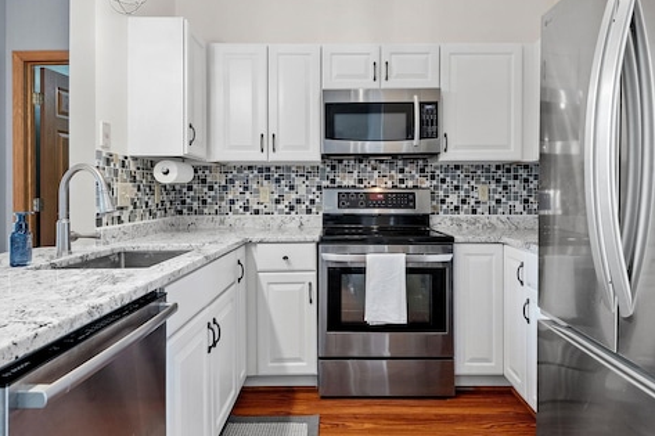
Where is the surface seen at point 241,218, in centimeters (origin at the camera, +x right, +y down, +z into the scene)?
(-59, -1, 301)

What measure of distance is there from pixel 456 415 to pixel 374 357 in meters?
0.50

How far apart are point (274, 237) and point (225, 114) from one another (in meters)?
0.85

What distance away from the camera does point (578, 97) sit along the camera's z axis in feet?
3.50

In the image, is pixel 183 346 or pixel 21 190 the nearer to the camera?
pixel 183 346

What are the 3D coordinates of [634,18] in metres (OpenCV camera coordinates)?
(0.64, -0.41, 0.86)

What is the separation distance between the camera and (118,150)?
2.22m

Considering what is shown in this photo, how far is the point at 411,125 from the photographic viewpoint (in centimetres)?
264

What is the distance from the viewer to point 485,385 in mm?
2585

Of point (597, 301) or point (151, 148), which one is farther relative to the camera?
point (151, 148)

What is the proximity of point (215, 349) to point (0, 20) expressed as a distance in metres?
2.70

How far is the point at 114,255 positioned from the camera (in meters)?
1.93

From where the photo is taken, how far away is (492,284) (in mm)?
2469

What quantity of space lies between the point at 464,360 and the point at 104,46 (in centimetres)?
249

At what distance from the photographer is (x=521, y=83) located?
8.55 feet

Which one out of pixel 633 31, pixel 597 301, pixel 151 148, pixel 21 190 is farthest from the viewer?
pixel 21 190

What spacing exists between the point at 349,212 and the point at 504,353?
1.26m

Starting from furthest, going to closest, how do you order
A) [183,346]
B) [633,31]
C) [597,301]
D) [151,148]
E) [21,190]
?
[21,190] > [151,148] > [183,346] > [597,301] > [633,31]

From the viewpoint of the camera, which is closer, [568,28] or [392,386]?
[568,28]

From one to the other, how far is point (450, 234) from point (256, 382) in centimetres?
144

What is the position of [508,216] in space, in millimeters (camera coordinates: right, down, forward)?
(1246, -14, 2970)

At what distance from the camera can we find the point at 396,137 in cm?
265

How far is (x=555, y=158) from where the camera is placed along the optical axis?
119 cm
